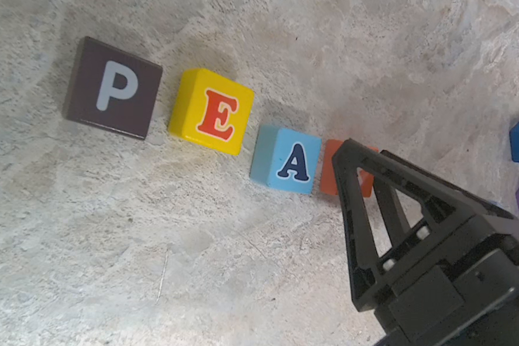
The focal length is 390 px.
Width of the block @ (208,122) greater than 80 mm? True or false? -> false
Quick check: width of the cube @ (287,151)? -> 33 mm
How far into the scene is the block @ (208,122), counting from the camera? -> 167 mm
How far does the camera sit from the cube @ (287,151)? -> 195 mm
